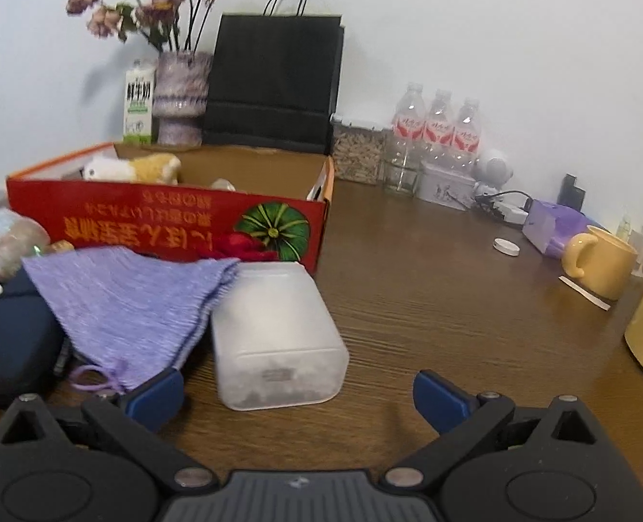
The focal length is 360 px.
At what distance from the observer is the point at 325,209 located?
268 mm

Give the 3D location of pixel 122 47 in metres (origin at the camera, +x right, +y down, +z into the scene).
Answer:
(-0.511, -0.583, 0.721)

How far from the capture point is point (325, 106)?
0.63m

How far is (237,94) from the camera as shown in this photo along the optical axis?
25.55 inches

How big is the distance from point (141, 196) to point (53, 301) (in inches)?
4.76

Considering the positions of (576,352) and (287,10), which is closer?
(576,352)

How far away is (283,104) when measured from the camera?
0.65m

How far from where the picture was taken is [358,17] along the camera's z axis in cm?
64.5

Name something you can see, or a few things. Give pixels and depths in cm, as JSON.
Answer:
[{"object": "frosted translucent plastic box", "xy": [276, 330], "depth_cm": 17.0}, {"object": "navy zip case", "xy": [6, 349], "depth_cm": 12.9}]

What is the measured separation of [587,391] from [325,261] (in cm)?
26.3

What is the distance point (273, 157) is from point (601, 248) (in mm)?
472

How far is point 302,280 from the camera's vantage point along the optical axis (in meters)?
0.21

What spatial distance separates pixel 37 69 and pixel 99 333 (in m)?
1.18

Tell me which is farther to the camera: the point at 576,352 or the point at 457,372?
the point at 576,352

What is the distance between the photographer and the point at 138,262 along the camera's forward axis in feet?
0.78

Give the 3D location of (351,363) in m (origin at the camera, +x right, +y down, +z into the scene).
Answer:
(0.019, 0.063, 0.215)

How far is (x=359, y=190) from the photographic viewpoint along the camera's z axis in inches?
24.87

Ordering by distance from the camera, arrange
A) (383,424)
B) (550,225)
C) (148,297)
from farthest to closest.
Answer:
(550,225) → (148,297) → (383,424)
